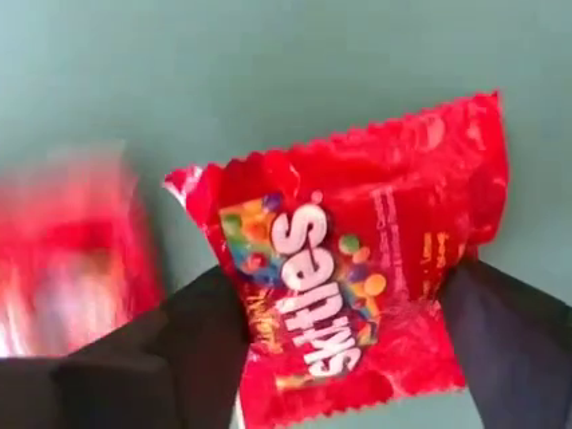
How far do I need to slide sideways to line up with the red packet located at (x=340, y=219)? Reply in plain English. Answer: 0.4 centimeters left to line up with the red packet located at (x=340, y=219).
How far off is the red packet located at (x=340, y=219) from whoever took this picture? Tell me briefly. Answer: Somewhere near 8.6 centimeters.
